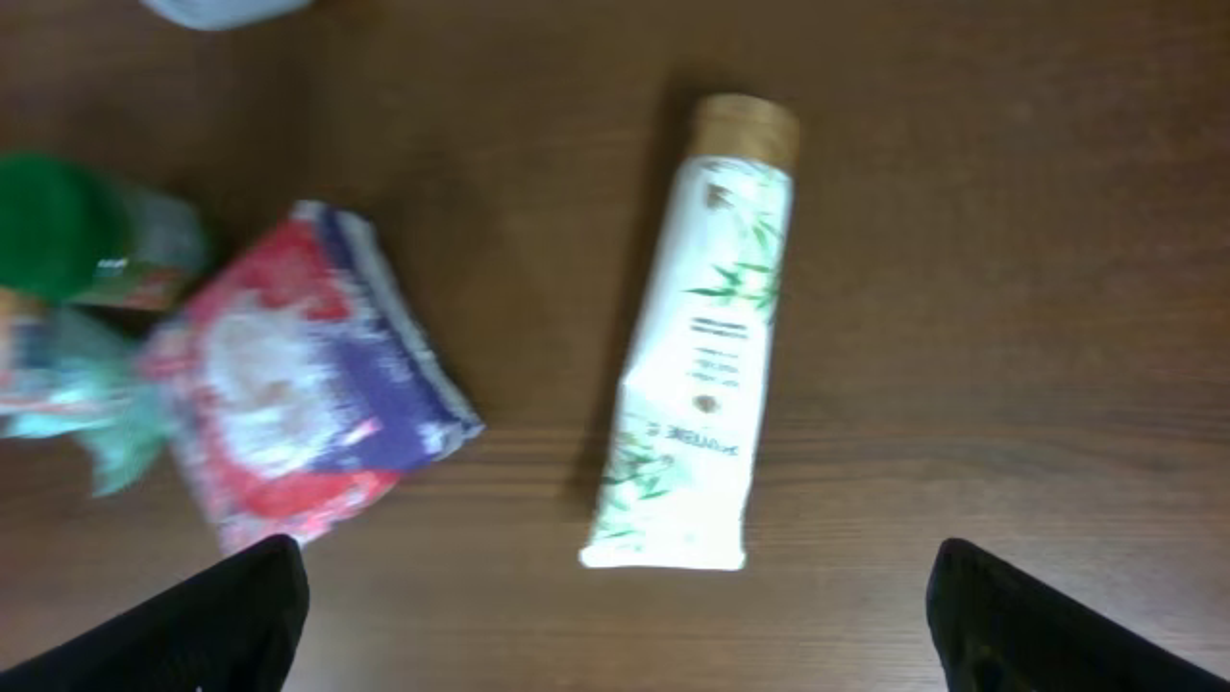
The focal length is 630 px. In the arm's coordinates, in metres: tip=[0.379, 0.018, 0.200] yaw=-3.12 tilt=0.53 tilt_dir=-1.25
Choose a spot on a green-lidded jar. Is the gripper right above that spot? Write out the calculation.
Green-lidded jar: at (100, 239)
Where the gripper would land: (681, 454)
Error right in the picture ≈ -0.266 m
Error up in the picture ≈ 0.096 m
Picture right, in the arm's axes = (cos(yaw), sin(yaw)) = (cos(-3.12), sin(-3.12)) = (-1.000, -0.022)
Picture up, in the arm's axes = (-sin(yaw), cos(yaw)) = (0.022, -1.000)
Move = error right × picture right + error up × picture up = -0.266 × (-1.000, -0.022) + 0.096 × (0.022, -1.000) = (0.268, -0.090) m
Goal = tip + move = (0.379, 0.018) + (0.268, -0.090) = (0.647, -0.072) m
Length of the move = √(0.268² + (-0.090)²) = 0.283 m
Lined up (within 0.02 m)? 0.283 ≥ 0.02, so no
